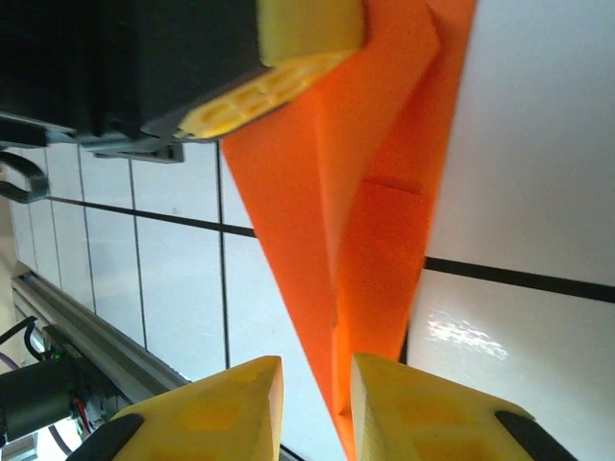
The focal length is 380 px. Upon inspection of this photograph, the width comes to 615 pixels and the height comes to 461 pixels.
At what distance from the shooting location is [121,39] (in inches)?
3.86

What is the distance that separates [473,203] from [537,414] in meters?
0.06

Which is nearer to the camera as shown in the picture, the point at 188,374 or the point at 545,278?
the point at 545,278

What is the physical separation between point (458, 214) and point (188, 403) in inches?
3.26

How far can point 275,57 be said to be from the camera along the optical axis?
9.3 centimetres

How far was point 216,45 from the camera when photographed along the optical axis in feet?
0.30

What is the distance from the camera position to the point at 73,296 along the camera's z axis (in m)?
0.38

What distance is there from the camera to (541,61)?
0.09 meters

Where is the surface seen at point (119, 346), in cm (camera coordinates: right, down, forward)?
(-15.3, 9.1, 30.7)

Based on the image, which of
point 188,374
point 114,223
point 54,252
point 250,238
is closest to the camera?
point 250,238

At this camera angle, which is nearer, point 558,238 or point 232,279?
point 558,238

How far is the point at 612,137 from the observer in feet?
0.27

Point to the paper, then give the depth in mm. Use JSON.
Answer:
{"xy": [375, 250], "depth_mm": 124}

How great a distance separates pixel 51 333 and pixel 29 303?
14.0 centimetres

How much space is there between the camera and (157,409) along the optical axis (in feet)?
0.22

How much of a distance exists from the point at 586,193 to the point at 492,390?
58 millimetres

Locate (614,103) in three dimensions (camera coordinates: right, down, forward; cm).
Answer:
(6.6, -2.8, 8.1)

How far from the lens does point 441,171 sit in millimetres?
108
